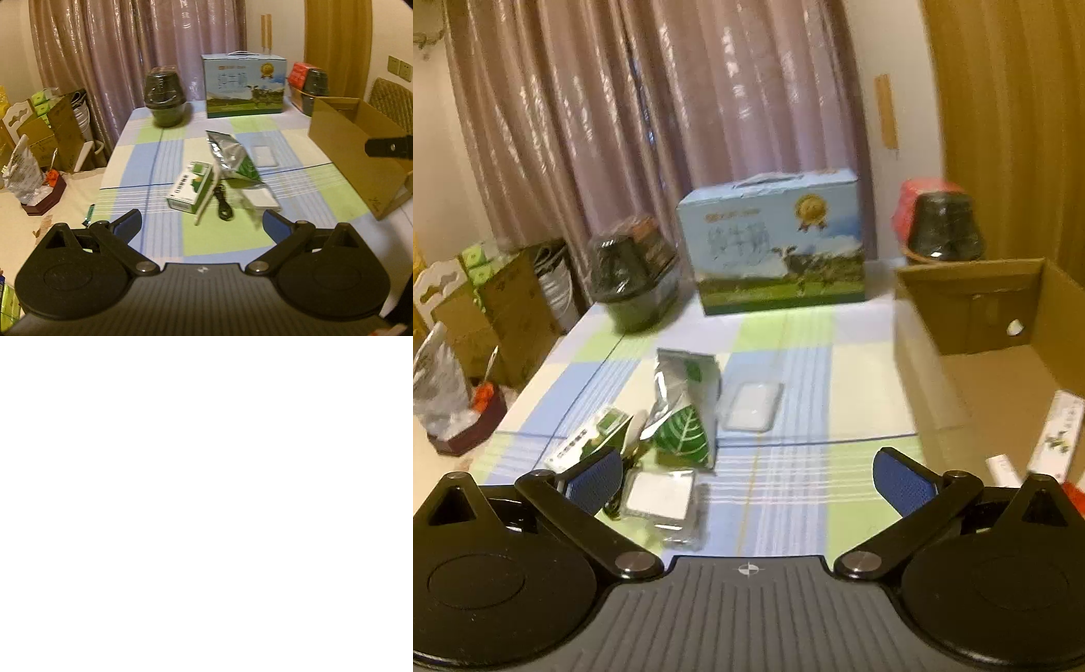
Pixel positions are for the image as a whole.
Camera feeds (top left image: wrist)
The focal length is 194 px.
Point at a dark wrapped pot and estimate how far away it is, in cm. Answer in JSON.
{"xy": [164, 95], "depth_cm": 51.6}
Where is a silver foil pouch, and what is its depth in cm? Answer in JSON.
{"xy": [229, 157], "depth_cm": 41.0}
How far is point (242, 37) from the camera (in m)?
1.251
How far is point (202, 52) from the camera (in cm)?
132.0
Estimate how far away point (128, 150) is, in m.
0.522
